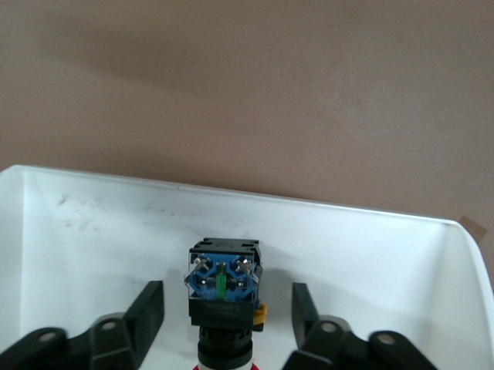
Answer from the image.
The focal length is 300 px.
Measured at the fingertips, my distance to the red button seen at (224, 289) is 2.1 cm.
